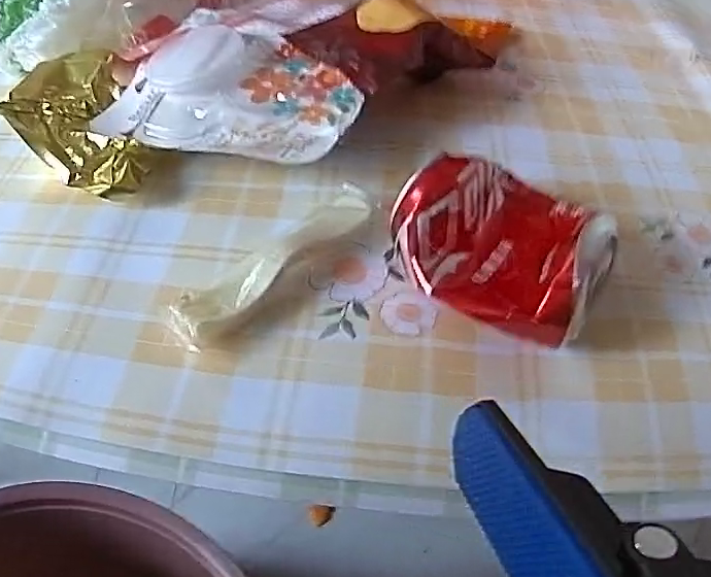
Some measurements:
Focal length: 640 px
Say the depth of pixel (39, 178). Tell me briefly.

37.0 centimetres, roughly.

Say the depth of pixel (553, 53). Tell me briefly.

48.3 centimetres, roughly.

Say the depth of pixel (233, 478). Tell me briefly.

24.7 centimetres, roughly.

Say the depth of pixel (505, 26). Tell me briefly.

49.3 centimetres, roughly.

